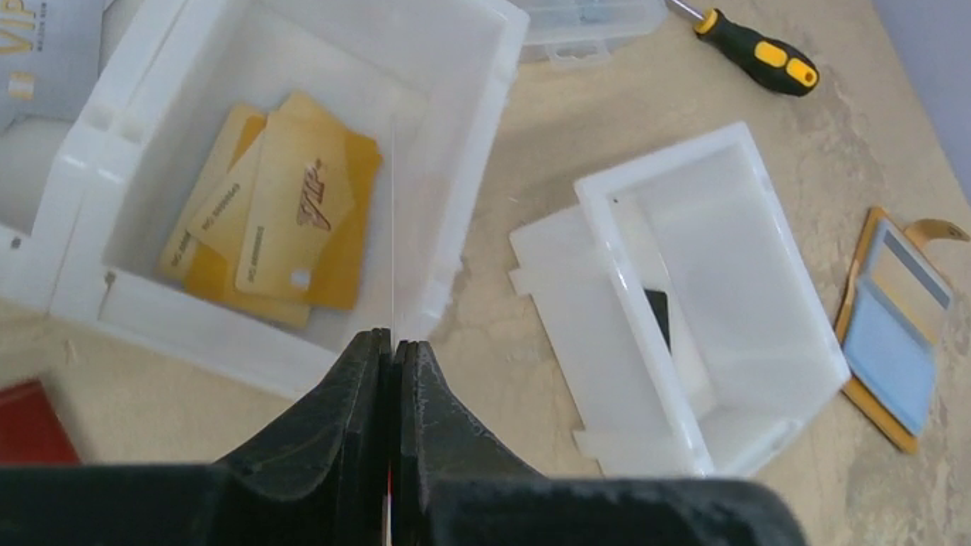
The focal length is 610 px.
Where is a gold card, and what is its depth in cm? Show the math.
Position in the image: (320, 160)
Edge pixels: (294, 300), (328, 112)
Span in the image = √((328 - 294)² + (300 - 112)²) = 191 px
True span ≈ 9.1 cm
Depth = focal length · true span / span in the image = 610 · 9.1 / 191 = 29.1 cm
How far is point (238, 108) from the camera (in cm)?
27.6
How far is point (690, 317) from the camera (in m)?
0.37
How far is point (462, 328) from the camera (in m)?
0.31
